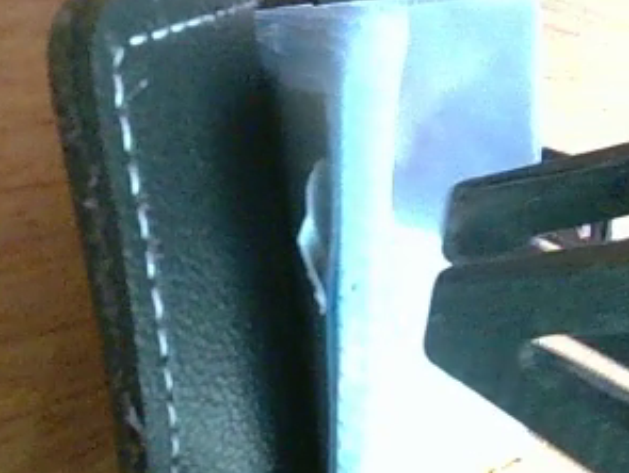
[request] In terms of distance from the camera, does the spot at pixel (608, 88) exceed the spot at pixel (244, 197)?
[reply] yep
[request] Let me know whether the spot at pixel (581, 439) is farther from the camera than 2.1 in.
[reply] yep
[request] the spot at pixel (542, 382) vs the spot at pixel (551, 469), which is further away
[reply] spot at pixel (551, 469)
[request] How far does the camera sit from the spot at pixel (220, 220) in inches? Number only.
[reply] 3.9
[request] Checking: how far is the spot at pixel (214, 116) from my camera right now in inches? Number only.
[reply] 3.9
